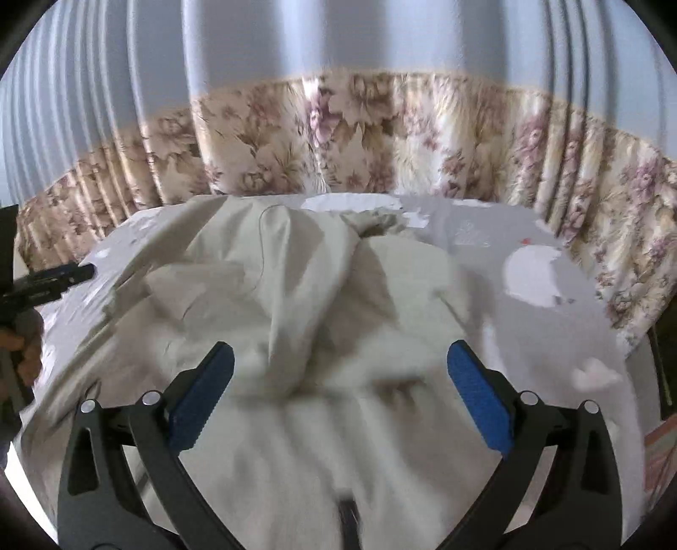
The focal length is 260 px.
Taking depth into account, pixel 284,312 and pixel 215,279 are 10 centimeters apart.
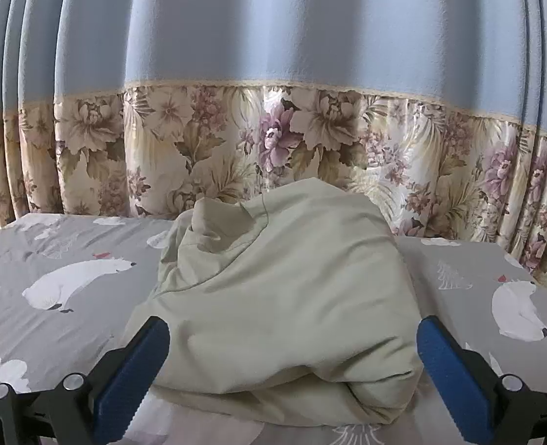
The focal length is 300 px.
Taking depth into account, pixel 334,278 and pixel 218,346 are 10 centimeters apart.
